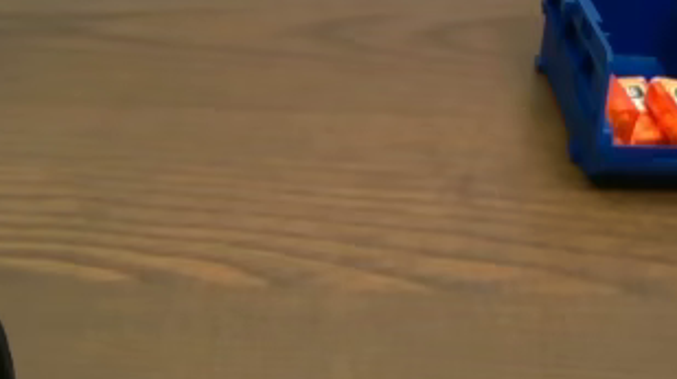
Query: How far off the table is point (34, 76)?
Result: It's 0.0 cm up.
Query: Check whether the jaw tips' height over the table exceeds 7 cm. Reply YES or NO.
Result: YES.
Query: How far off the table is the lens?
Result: The camera is at 24.3 cm.
